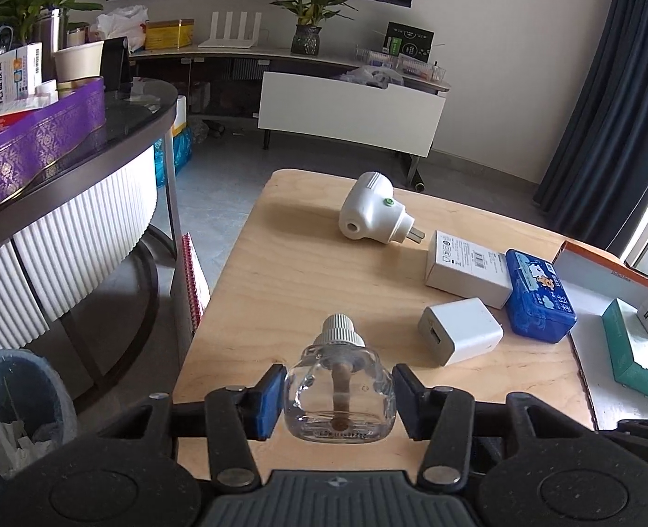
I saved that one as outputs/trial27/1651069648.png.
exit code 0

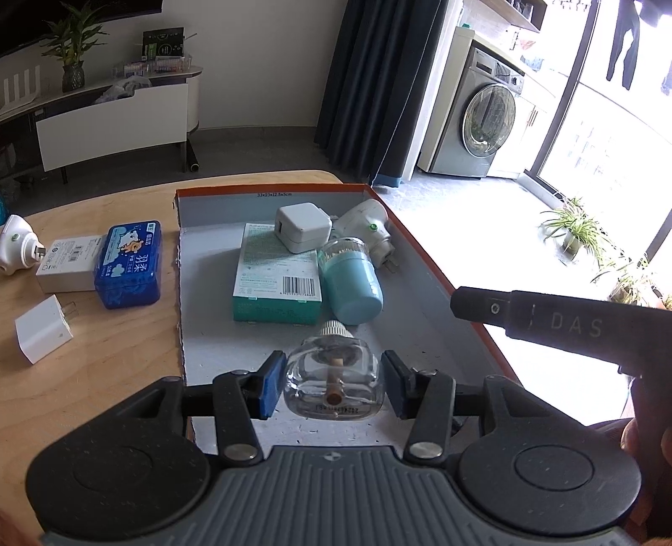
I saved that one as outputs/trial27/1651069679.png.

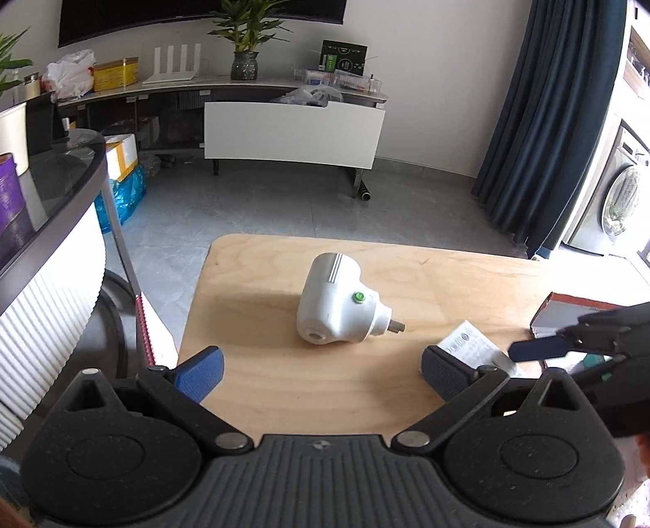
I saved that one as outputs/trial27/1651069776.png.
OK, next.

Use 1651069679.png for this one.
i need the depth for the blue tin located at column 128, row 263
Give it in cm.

The depth is 22.8 centimetres.

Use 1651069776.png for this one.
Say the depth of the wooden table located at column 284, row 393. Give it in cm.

The camera is 19.0 centimetres from the wooden table located at column 284, row 393.

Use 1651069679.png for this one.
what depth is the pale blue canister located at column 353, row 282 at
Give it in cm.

The pale blue canister located at column 353, row 282 sits about 25.3 centimetres away.

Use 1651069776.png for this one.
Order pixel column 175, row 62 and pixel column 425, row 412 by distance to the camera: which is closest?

Pixel column 425, row 412.

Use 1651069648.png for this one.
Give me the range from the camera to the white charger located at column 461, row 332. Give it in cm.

Maybe 22.0 centimetres.

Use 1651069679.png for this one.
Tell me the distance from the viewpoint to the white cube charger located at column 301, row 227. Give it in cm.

25.9 centimetres from the camera.

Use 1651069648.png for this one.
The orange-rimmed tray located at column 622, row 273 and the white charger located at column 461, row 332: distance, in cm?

That's roughly 29.0 centimetres.

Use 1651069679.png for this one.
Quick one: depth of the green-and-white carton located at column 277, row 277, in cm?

25.1 centimetres or so.

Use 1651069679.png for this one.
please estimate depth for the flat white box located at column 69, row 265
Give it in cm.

21.7 centimetres, roughly.

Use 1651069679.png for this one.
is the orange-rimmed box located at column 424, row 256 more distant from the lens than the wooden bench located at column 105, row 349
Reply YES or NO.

YES

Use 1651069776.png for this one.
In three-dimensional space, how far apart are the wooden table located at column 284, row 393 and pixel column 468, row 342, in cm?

Best guess: 14.2 centimetres.

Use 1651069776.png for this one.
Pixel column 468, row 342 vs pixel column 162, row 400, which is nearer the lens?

It looks like pixel column 162, row 400 is nearer.

